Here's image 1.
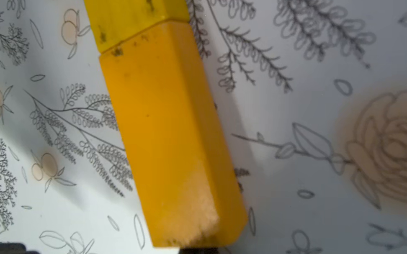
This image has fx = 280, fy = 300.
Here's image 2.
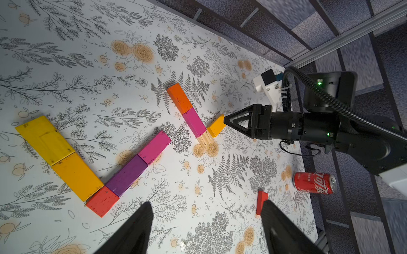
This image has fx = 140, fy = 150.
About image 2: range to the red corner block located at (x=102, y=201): 8.2 inches
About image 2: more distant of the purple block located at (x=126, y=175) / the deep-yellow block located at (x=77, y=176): The purple block
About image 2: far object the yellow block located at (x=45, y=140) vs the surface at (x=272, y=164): The surface at (x=272, y=164)
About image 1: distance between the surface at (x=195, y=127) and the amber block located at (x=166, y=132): 0.4 inches
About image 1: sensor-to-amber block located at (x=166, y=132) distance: 3.3 inches
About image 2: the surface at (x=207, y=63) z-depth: 15.9 inches
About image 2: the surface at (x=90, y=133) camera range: 9.0 inches
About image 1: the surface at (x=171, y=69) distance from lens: 3.1 inches
